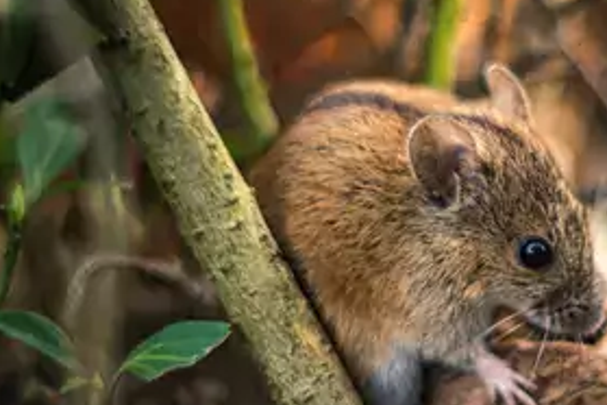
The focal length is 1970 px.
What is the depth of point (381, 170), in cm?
30.7
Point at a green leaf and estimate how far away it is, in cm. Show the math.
Location: (175, 349)
Opposite edges: (118, 371), (229, 325)
Apparent span = √((229 − 118)² + (371 − 325)²) = 120 px
Physical span ≈ 1.8 cm
Distance from the camera = focal length × physical span / apparent span = 1970 × 1.8 / 120 = 29.6 cm
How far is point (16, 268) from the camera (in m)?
0.310
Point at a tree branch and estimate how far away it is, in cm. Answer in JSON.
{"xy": [270, 308], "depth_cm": 30.4}
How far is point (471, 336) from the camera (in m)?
0.305
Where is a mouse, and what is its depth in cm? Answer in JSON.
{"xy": [427, 238], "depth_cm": 30.6}
